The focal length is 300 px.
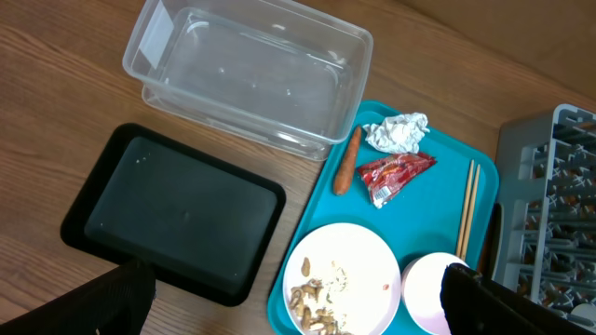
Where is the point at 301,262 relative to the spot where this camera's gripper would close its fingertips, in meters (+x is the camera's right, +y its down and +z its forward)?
(0.004, 0.112, 0.371)

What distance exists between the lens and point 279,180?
0.496 m

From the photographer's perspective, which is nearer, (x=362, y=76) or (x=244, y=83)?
(x=362, y=76)

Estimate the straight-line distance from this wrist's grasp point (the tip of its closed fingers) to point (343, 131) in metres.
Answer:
0.343

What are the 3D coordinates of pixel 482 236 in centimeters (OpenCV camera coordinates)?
(31.6, 11.7, 51.7)

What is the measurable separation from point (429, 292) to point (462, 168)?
8.88 inches

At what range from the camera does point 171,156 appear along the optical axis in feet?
1.554

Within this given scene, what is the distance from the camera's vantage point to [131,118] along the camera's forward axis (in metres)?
0.477

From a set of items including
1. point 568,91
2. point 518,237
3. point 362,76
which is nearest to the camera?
point 362,76

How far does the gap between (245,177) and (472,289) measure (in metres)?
0.427

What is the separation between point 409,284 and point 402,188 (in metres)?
0.156

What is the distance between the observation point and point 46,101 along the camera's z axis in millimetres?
462

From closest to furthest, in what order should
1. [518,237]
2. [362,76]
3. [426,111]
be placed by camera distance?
[362,76], [518,237], [426,111]

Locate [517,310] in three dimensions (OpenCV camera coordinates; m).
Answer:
(0.048, 0.031, 0.065)

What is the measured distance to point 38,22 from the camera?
1.585 feet

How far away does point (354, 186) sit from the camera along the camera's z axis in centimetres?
50.9

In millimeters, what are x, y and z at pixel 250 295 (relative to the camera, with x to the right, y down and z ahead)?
(-74, 191, 454)

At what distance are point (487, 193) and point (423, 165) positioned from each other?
14.2 centimetres

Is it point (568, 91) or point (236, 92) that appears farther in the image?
point (568, 91)

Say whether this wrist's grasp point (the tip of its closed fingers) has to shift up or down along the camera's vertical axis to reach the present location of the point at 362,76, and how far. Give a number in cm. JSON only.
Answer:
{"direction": "up", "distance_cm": 16.6}

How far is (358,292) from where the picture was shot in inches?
18.52

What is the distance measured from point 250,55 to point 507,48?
50.5 centimetres

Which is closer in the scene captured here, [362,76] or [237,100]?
[362,76]

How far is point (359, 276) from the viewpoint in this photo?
18.80 inches

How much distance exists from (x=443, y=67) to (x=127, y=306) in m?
0.644

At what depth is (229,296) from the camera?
0.450 meters

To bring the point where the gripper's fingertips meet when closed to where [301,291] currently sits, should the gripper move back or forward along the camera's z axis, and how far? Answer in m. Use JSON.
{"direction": "forward", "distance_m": 0.362}
